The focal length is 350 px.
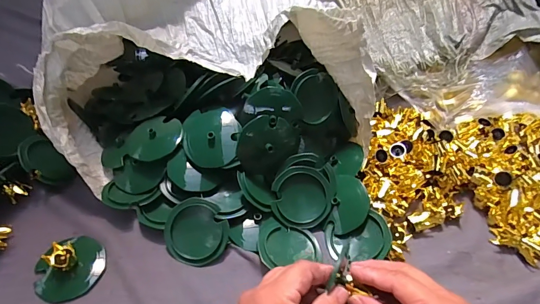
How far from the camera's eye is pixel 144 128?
1.616ft

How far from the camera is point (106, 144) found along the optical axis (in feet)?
1.70

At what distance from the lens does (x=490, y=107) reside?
557 mm

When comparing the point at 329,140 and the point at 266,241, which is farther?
the point at 329,140

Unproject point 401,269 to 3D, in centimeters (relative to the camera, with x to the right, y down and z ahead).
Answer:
(11.2, 10.0, 29.9)

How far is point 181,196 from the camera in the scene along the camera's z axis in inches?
17.49

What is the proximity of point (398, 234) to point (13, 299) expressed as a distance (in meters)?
0.45

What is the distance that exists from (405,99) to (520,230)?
0.27 metres

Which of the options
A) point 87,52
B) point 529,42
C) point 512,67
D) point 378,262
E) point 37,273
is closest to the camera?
point 378,262

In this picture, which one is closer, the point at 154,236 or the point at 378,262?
the point at 378,262

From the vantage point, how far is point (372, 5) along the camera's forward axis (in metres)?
0.71

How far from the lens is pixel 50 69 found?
17.25 inches

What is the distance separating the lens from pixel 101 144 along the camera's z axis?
0.53 meters

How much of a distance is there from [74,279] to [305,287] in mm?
278

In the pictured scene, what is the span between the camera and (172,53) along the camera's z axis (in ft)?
1.59

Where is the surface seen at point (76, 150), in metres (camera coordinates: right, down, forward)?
(-0.254, -0.002, 0.461)

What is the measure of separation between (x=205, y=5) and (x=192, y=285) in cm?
43.0

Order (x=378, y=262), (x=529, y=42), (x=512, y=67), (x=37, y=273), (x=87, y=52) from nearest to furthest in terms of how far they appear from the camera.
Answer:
(x=378, y=262), (x=37, y=273), (x=87, y=52), (x=512, y=67), (x=529, y=42)

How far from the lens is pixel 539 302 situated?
1.265 ft

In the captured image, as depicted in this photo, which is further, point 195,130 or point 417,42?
point 417,42

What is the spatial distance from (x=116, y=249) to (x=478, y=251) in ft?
1.46

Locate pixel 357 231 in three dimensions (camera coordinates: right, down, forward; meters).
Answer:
(0.109, 0.098, 0.437)

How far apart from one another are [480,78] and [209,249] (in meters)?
0.52
